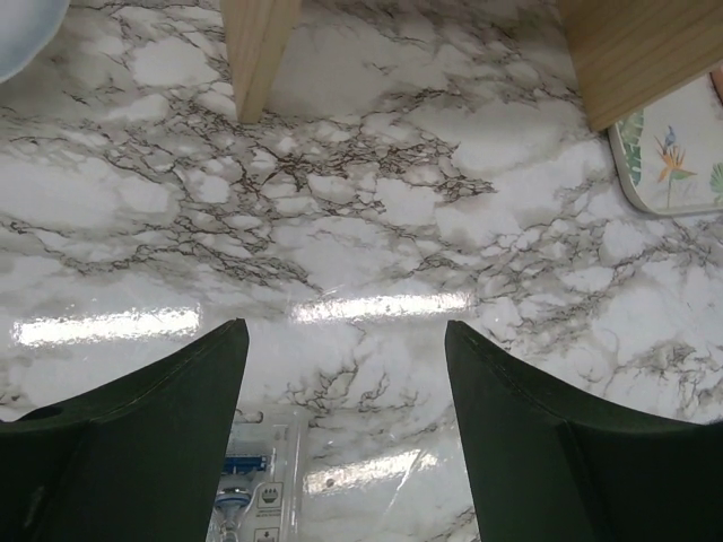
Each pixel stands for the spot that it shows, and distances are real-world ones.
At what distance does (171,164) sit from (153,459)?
0.269m

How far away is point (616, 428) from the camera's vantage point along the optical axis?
0.203ft

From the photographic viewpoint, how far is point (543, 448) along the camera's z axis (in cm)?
7.1

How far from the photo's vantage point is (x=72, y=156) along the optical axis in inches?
11.25

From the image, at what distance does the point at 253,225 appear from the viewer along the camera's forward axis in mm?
324

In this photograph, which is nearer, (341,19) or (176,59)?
(176,59)

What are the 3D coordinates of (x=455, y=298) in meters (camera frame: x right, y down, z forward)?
(0.079, 0.019, 0.382)

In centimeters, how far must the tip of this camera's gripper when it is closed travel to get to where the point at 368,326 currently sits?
19.8

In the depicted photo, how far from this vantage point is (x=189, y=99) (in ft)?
1.056

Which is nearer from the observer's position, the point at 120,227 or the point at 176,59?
the point at 120,227

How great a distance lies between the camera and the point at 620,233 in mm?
481

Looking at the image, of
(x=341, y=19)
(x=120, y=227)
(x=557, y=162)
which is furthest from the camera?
(x=557, y=162)

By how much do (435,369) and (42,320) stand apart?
276 mm

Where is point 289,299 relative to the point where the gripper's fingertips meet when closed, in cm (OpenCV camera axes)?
(-4.9, -0.2, 17.6)

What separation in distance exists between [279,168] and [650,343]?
42.2 centimetres

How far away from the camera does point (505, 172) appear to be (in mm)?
430

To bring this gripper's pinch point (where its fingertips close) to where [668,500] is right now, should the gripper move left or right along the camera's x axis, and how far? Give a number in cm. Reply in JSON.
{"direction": "right", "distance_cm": 3.9}

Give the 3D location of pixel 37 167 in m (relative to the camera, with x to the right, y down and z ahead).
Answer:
(-0.207, -0.069, 0.277)

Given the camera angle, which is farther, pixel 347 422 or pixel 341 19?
pixel 341 19

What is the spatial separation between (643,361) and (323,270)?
358 mm

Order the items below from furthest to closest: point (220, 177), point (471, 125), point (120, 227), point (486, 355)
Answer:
1. point (471, 125)
2. point (220, 177)
3. point (120, 227)
4. point (486, 355)

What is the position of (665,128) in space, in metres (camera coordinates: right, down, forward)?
(0.370, -0.182, 0.537)

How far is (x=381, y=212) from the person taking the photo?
36.8cm

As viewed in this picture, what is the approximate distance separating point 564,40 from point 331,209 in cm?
36.6

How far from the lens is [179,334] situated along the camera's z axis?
292 mm

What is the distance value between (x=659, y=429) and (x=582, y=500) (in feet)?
0.049

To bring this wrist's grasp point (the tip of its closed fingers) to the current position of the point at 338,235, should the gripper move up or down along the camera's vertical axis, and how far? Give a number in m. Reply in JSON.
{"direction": "up", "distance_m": 0.051}
